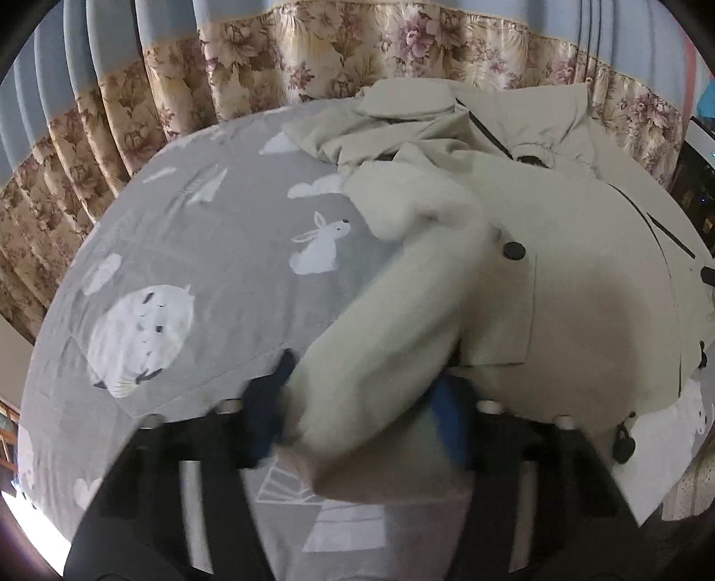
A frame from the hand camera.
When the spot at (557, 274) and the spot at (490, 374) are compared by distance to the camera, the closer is the spot at (490, 374).
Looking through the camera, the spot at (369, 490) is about 8.8cm away.
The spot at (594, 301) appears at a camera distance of 12.5cm.
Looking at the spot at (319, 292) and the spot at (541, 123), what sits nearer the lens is the spot at (319, 292).
